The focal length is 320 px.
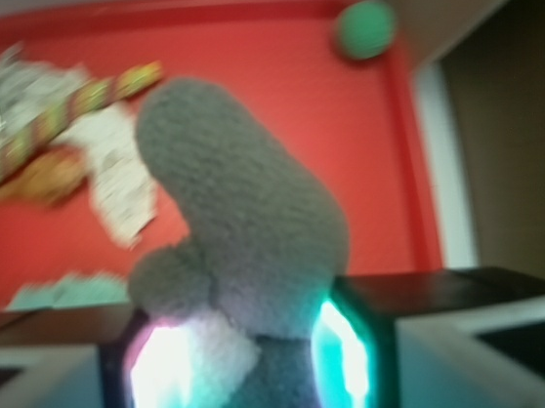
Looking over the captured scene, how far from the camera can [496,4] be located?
0.17 meters

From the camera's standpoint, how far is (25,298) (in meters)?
0.20

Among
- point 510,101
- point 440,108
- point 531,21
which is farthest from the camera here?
point 440,108

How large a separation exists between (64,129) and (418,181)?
26.3 cm

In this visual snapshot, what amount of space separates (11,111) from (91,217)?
0.340 ft

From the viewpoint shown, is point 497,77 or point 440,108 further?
point 440,108

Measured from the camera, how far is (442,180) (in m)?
0.27

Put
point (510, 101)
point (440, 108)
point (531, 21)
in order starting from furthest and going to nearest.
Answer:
point (440, 108)
point (510, 101)
point (531, 21)

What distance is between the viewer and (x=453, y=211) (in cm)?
26.6

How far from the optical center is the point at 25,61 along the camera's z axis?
22.9 centimetres

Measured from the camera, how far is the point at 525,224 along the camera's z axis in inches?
8.78

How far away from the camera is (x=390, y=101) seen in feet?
0.86

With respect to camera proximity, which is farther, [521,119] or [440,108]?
[440,108]

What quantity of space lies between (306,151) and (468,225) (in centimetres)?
14.7

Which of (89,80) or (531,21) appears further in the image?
(89,80)

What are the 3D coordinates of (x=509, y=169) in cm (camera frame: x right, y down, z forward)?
(17.0, -2.5, 23.1)

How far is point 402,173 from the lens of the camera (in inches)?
10.10

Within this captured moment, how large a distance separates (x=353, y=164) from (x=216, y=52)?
139 mm

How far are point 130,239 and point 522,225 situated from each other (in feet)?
0.91

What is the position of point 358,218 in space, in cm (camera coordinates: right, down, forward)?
(6.6, 1.1, 25.1)

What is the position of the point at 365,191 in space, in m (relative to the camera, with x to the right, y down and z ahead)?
(0.072, -0.009, 0.254)

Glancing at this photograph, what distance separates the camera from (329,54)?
0.26 m

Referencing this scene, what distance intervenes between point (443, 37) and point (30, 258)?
0.33 m
